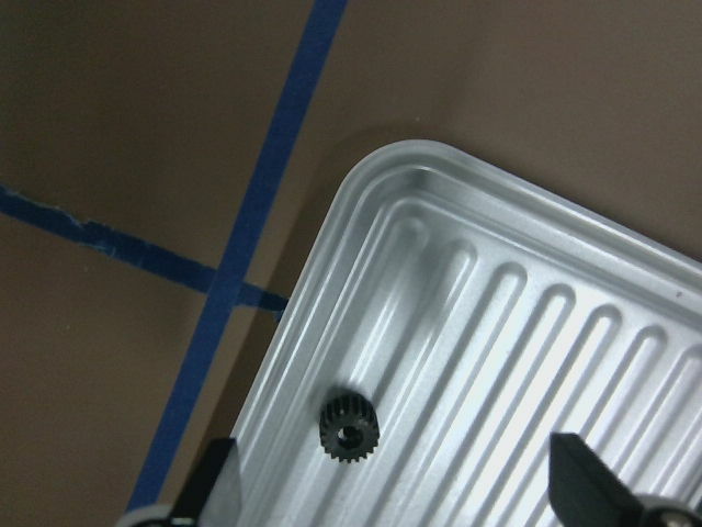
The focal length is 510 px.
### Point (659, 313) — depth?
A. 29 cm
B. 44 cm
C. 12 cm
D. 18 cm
D

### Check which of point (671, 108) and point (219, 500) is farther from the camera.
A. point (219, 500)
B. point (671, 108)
B

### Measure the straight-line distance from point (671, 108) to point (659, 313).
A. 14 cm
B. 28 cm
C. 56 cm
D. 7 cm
D

